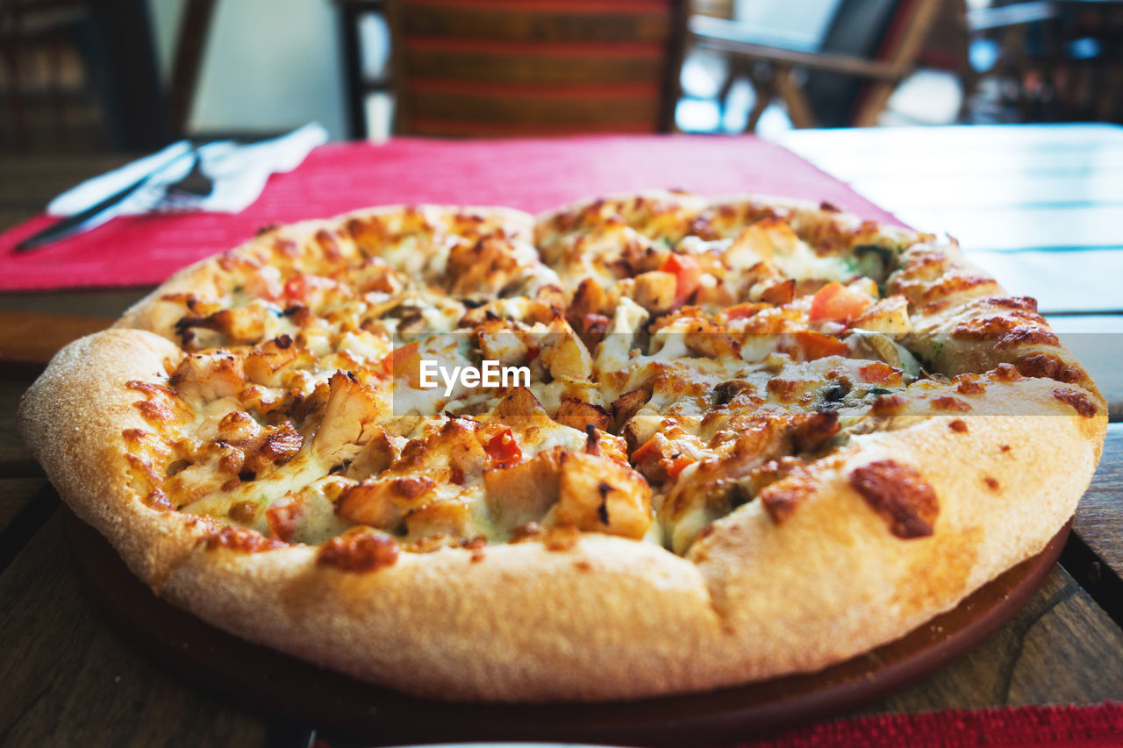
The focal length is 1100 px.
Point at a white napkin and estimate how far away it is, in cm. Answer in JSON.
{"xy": [213, 163], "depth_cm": 67.3}
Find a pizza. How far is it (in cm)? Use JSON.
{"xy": [570, 444], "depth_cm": 32.0}
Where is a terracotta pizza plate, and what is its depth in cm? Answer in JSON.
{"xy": [532, 721], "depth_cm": 25.3}
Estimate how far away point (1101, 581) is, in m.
0.307
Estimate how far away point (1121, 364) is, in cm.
42.0
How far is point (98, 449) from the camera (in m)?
0.309
